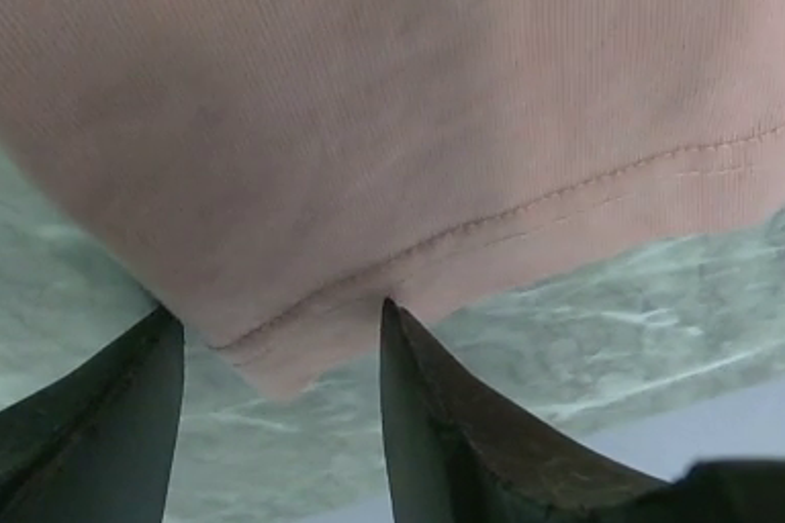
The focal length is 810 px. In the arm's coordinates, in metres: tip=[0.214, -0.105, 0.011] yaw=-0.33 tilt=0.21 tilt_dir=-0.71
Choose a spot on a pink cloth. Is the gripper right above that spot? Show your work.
Pink cloth: pixel (434, 21)
Where the gripper would land: (277, 320)
Offset right in the image ≈ 0.024 m
Offset up in the image ≈ 0.064 m
Image right, in the arm's axes = (cos(yaw), sin(yaw)) = (cos(-0.33), sin(-0.33)) = (0.946, -0.324)
Image up, in the arm's axes = (-sin(yaw), cos(yaw)) = (0.324, 0.946)
Move = offset right × image right + offset up × image up = 0.024 × (0.946, -0.324) + 0.064 × (0.324, 0.946) = (0.043, 0.053) m
Goal = tip + move = (0.214, -0.105) + (0.043, 0.053) = (0.257, -0.052) m
Distance to move = √(0.043² + 0.053²) = 0.068 m
Lined up (within 0.02 m)? 0.068 ≥ 0.02, so no
